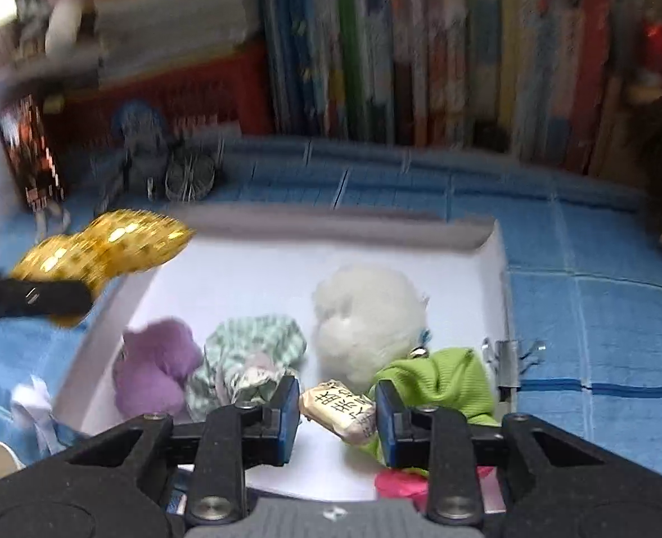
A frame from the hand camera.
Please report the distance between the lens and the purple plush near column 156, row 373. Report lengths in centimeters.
25.5 cm
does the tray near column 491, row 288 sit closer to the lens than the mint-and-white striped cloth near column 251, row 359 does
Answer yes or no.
No
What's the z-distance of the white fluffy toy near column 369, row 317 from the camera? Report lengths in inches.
10.4 in
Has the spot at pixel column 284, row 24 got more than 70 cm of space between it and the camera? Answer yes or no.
No
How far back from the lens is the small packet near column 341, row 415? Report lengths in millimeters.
128 mm
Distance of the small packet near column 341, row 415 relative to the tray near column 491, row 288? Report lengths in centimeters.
20.9 cm
